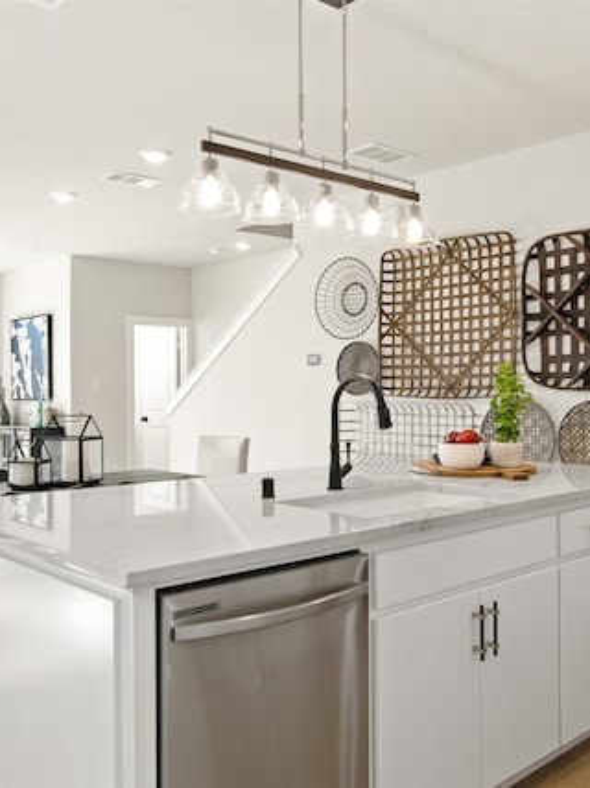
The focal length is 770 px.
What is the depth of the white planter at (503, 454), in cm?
277.1
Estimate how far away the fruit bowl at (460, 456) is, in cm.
276.8
